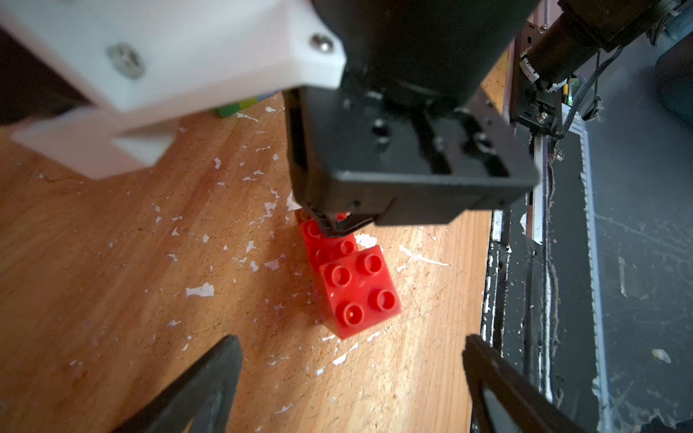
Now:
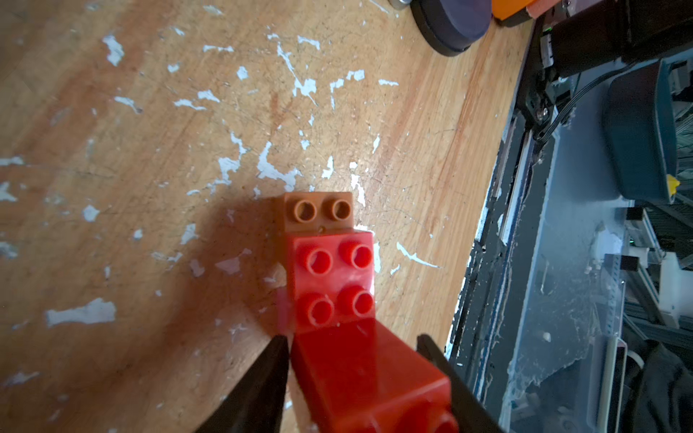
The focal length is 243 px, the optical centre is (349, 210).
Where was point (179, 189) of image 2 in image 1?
moved
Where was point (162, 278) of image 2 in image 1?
moved
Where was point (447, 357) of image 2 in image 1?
on the gripper
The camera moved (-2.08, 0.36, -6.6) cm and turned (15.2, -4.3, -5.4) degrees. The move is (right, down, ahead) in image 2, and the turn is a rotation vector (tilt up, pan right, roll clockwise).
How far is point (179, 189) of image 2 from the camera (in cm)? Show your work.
Match in image 1: it moved, so can't triangulate
Depth by eye ≈ 12.7 cm
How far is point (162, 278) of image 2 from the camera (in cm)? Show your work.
Match in image 1: it moved, so can't triangulate
Depth by eye ≈ 12.3 cm
